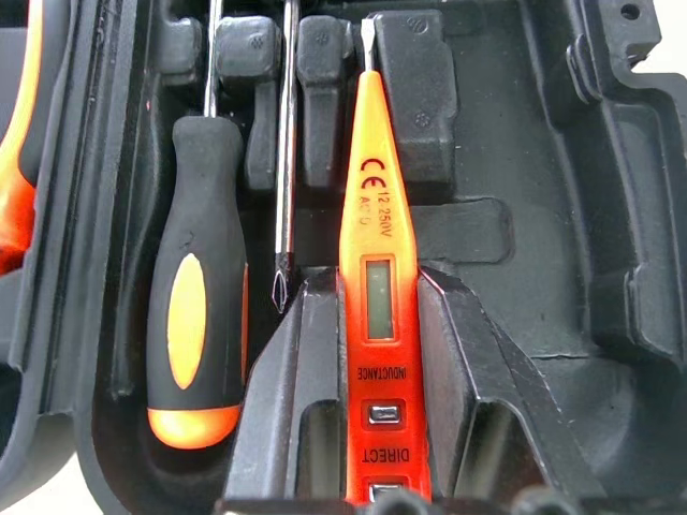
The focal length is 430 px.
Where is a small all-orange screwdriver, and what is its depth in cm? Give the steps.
Position in the image: (378, 323)
Endpoints: (340, 262), (417, 260)
Span in pixels = √((417 - 340)² + (262 - 260)²) = 77 px
True span ≈ 1.7 cm
Distance = focal length · true span / span in pixels = 430 · 1.7 / 77 = 9.5 cm
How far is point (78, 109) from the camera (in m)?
0.109
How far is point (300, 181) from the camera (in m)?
0.115
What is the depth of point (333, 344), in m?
0.068
